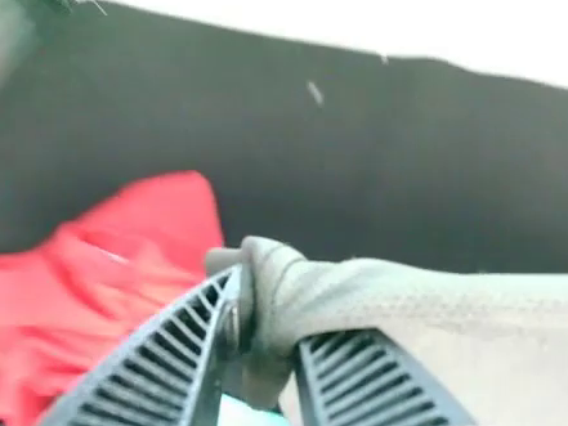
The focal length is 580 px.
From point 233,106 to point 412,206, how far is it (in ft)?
0.850

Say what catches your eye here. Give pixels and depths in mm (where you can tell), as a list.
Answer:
- olive shirt (517,353)
- black table cover (454,174): 555 mm

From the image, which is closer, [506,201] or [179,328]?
[179,328]

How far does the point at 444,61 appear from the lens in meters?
0.648

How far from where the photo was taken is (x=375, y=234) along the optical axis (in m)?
0.547

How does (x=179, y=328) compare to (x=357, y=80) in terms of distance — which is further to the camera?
(x=357, y=80)

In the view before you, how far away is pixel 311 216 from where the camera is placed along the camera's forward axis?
0.590 meters

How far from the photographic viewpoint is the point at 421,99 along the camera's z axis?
628mm

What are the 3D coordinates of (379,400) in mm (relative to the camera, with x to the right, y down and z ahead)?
(14, 28, 88)

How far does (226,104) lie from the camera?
2.274ft

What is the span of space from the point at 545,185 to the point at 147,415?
0.491 m

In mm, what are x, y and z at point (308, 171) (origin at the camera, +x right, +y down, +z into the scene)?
(26, -44, 625)

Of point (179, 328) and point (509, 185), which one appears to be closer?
point (179, 328)

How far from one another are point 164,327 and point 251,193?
52.8cm

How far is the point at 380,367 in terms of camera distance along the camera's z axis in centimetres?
9.5

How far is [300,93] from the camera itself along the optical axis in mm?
684

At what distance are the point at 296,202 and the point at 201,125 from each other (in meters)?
0.160

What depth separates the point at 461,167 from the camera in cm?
55.5
